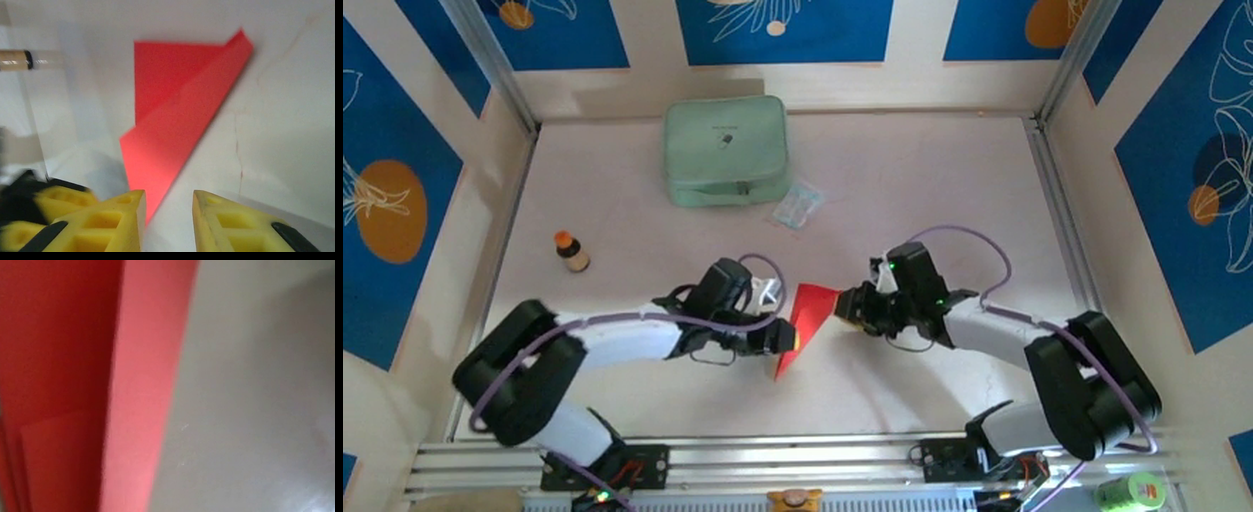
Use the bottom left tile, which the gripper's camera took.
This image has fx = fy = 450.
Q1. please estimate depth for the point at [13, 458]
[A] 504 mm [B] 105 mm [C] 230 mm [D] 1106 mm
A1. B

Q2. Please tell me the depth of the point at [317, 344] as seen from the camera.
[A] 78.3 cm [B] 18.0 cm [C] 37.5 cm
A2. B

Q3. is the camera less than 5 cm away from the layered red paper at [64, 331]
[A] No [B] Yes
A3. A

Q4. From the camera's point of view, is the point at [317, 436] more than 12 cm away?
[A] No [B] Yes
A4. B

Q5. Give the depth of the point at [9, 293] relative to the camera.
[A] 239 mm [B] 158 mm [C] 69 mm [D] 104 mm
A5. D

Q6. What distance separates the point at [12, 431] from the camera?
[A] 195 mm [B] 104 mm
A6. B

